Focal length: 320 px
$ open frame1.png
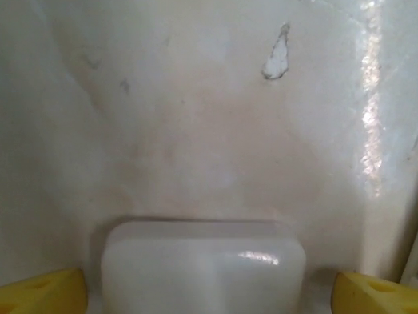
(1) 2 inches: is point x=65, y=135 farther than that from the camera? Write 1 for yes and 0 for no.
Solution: 1
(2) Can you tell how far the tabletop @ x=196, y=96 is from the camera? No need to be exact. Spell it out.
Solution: Three inches
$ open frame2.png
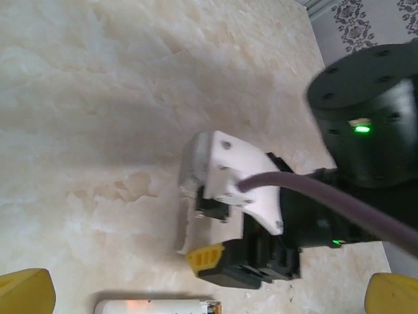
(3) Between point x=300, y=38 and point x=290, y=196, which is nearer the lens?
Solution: Point x=290, y=196
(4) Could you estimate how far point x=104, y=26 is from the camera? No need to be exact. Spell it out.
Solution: Thirteen inches
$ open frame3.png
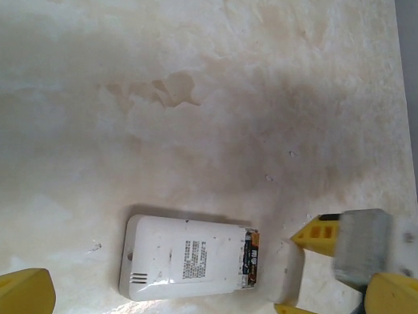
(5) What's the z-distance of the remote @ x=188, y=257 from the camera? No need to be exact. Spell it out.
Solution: Eight inches
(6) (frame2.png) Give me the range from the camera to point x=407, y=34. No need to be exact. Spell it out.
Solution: Twenty-eight inches
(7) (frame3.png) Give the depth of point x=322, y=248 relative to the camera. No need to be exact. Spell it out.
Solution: Ten inches
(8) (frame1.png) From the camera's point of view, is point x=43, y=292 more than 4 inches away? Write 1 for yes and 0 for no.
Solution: 0
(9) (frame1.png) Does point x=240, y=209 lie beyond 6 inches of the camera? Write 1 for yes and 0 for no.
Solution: 0
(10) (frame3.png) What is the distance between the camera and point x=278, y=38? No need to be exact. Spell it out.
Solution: Fourteen inches
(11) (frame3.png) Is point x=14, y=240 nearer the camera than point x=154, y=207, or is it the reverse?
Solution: Point x=14, y=240
